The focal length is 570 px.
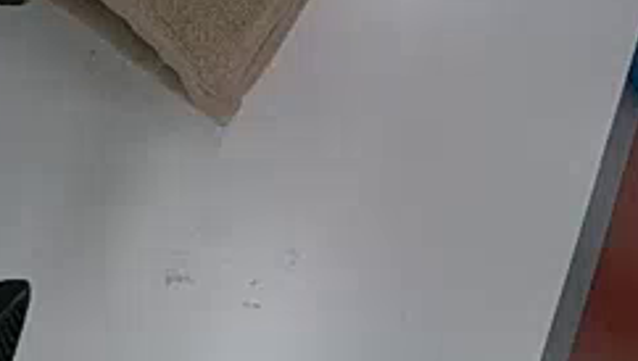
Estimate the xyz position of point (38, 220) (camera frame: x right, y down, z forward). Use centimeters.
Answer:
(-12.5, 1.8, 24.3)

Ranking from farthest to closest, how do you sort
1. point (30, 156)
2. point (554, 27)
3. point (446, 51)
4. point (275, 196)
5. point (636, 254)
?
1. point (636, 254)
2. point (554, 27)
3. point (446, 51)
4. point (275, 196)
5. point (30, 156)

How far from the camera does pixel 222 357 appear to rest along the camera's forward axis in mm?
308

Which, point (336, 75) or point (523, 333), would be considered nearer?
point (336, 75)

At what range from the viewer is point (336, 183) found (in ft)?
1.10

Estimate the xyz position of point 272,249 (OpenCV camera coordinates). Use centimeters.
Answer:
(-2.6, 3.7, 31.7)

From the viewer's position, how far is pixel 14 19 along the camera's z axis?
225 millimetres

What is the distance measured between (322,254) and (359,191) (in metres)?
0.04

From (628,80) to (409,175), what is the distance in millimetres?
1961

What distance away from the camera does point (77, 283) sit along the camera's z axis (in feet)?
0.84

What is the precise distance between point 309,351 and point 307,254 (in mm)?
58

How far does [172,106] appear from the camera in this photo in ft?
0.89

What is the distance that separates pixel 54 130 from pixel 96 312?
0.289 feet

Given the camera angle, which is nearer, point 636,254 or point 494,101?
point 494,101

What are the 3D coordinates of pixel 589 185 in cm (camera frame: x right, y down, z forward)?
(21.3, 0.3, 48.5)

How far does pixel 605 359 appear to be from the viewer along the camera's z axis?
216.5cm

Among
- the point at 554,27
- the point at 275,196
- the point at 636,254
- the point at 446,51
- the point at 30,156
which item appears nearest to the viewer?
the point at 30,156

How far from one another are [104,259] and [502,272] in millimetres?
289

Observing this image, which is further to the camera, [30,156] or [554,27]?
[554,27]

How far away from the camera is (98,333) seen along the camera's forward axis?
10.50 inches

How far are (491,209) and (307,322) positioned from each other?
0.16 m

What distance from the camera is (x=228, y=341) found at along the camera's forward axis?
0.31m

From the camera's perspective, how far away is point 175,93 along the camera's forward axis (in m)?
0.27
